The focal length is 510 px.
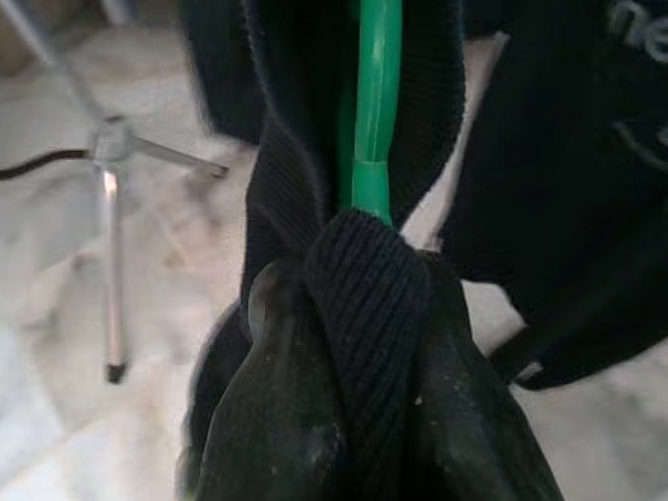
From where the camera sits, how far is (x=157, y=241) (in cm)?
86.7

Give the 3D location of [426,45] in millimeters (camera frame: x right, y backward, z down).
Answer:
(15, -82, -33)

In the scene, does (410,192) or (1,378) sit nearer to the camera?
(410,192)

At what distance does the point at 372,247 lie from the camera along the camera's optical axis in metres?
0.067

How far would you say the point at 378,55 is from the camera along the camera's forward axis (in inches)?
3.13

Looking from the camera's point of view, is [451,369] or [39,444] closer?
[451,369]

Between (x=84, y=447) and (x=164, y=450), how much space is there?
0.383ft

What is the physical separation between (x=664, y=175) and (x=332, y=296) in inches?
14.81

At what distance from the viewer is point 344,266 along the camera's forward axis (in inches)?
2.61

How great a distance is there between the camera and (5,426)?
0.706 metres

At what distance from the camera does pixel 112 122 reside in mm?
653

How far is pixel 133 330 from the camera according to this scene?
0.784m

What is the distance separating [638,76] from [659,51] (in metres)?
0.022

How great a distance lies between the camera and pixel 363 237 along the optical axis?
0.068 meters

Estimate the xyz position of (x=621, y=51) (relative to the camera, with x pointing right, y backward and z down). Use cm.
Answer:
(19.7, -36.0, -13.7)

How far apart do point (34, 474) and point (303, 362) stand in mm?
793

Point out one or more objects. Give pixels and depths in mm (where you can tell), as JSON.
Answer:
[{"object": "black garment", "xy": [366, 303], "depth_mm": 63}, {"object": "glossy green plastic hanger", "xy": [378, 80]}]

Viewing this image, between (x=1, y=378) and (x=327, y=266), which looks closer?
(x=327, y=266)
